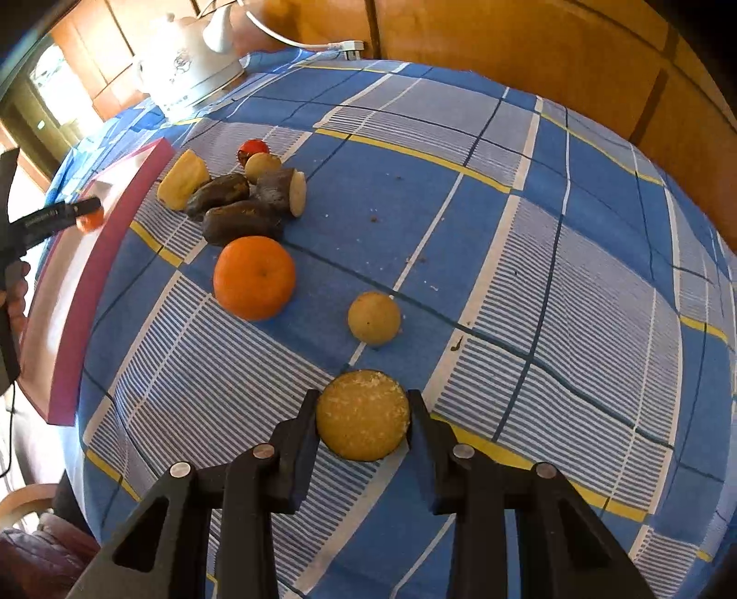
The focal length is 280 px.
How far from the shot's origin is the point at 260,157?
165 mm

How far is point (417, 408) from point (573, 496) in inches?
2.59

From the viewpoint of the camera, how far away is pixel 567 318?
12.6cm

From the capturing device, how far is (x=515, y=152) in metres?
0.171

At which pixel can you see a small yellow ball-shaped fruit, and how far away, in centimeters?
[374, 318], 12.0 centimeters

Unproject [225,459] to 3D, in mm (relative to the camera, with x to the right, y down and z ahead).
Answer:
(-68, 69, 118)

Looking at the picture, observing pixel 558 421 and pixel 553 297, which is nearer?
pixel 558 421

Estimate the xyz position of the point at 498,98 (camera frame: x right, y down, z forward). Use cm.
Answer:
(14.2, -23.4, 20.2)

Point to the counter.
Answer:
[576,277]

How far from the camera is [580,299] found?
5.05 inches

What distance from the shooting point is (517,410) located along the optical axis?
0.113 m

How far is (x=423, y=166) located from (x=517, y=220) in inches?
2.91

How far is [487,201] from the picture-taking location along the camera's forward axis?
0.514ft

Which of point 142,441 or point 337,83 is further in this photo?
point 337,83

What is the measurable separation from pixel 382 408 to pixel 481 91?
0.324m

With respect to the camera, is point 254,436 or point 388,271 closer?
point 254,436

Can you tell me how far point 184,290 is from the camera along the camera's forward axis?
0.510 ft

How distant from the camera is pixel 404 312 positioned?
13.8cm
